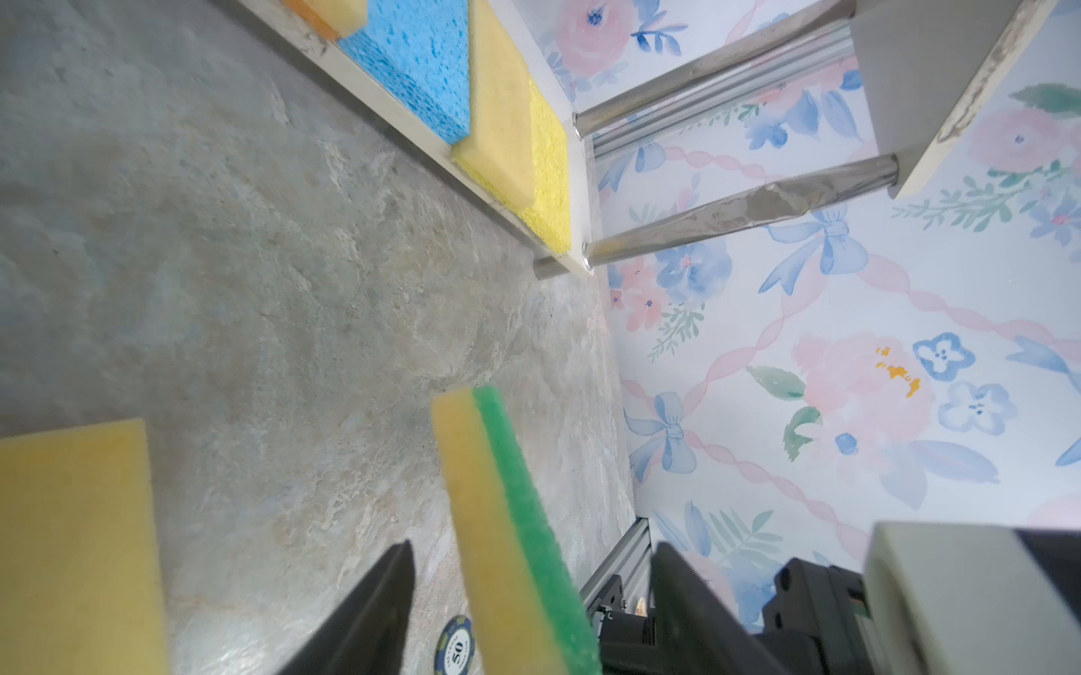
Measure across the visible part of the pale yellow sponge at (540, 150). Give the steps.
Real size ≈ 12.4 cm
Edge pixels: (538, 89), (543, 241)
Apparent size = √((543 - 538)² + (241 - 89)²) = 152 px
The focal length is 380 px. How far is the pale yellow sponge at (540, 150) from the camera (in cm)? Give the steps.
Distance = focal length · real size / apparent size = 380 · 12.4 / 152 = 31.0 cm
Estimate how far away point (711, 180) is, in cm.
72.7
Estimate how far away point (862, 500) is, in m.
0.577
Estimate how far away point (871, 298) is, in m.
0.591
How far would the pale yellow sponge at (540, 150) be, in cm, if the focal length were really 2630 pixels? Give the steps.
Distance = focal length · real size / apparent size = 2630 · 12.4 / 152 = 214.6 cm
